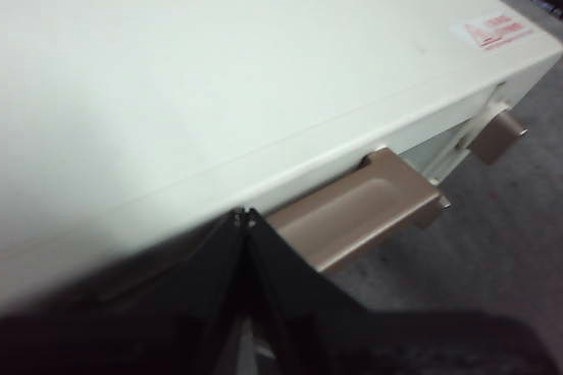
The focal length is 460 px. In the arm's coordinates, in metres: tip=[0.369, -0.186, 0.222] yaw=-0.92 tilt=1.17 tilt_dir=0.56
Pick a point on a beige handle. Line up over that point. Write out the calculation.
Beige handle: pixel (349, 214)
Where the gripper would land: (243, 254)
Gap right in the image ≈ 0.038 m
Gap up in the image ≈ 0.023 m
Image right, in the arm's axes = (cos(yaw), sin(yaw)) = (cos(-0.92), sin(-0.92)) = (0.606, -0.796)
Image up, in the arm's axes = (-sin(yaw), cos(yaw)) = (0.796, 0.606)
Move = gap right × image right + gap up × image up = 0.038 × (0.606, -0.796) + 0.023 × (0.796, 0.606) = (0.041, -0.016) m
Goal = tip + move = (0.369, -0.186) + (0.041, -0.016) = (0.410, -0.202) m
Distance to move = √(0.041² + (-0.016)²) = 0.044 m
Lined up already (within 0.02 m)? 0.044 ≥ 0.02, so no
